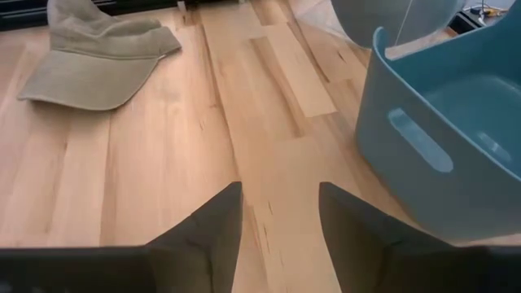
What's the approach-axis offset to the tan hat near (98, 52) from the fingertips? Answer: about 25.0 cm
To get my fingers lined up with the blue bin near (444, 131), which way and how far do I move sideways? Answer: right 10.6 cm
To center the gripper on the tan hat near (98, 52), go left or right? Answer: left
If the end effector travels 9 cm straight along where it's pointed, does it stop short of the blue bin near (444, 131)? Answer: no
